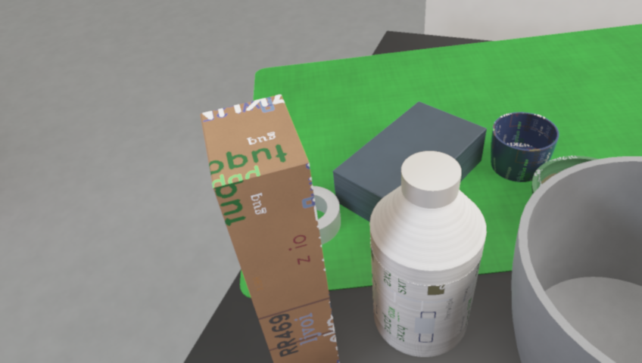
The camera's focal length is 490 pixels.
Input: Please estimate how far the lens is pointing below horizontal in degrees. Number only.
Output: 43
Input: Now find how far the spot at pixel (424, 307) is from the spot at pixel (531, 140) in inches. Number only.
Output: 9.4
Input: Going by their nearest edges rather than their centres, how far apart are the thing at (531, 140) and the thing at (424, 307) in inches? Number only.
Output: 4.8
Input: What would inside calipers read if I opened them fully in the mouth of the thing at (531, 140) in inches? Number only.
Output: 2.0
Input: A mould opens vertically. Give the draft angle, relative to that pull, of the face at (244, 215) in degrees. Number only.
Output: 0
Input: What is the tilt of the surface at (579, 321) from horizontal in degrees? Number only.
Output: 0
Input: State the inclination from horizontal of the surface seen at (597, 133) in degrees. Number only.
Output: 0
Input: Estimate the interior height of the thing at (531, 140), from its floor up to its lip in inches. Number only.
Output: 1.3
